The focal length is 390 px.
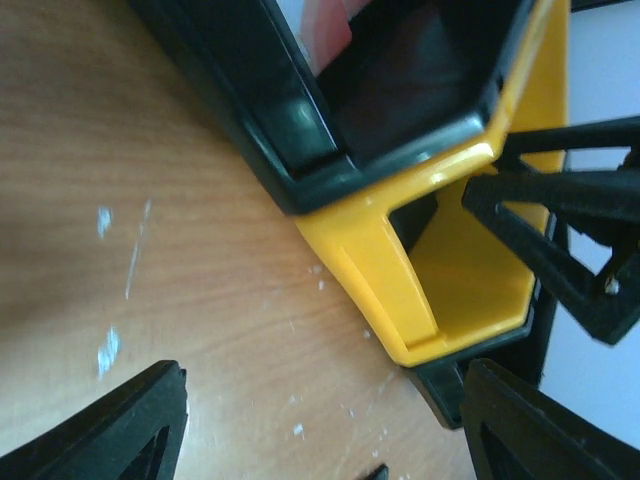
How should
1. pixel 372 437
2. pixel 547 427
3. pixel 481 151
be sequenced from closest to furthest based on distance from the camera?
pixel 547 427
pixel 481 151
pixel 372 437

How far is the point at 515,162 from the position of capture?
20.0cm

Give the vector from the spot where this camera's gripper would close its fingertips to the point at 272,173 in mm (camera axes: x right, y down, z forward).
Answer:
(-15, -55, 24)

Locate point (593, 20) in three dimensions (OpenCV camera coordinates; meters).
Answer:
(0.441, -0.351, 0.617)

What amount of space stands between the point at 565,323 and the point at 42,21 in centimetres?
78.4

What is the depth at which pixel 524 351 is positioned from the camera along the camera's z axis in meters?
0.290

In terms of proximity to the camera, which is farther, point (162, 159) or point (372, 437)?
point (372, 437)

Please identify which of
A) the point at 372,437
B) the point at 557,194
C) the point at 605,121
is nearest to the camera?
the point at 557,194

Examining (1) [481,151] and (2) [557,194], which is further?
(2) [557,194]

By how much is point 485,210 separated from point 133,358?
145 millimetres

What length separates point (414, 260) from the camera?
24.0cm

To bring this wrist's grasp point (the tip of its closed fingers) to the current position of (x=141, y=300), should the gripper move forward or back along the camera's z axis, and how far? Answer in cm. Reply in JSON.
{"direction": "forward", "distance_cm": 2.5}

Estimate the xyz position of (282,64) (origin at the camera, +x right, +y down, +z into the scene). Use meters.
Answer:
(-0.009, -0.046, 0.101)

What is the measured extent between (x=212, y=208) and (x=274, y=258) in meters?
0.038

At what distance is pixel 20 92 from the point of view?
9.1cm

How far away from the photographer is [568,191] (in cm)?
14.0

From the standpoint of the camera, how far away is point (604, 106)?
0.619m

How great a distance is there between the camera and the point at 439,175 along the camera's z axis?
0.402ft

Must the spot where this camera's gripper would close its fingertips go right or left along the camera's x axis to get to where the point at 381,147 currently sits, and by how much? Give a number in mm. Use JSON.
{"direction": "right", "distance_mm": 19}

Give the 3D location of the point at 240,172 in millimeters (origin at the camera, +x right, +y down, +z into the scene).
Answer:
(-28, -25, 145)

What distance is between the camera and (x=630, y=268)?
138 millimetres

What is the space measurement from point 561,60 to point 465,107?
147 millimetres

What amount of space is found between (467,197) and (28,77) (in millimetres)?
156

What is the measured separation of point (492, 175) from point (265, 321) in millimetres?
111

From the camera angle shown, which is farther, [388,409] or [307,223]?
[388,409]

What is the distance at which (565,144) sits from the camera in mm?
183

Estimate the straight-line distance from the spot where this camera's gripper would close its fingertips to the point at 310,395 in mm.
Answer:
109
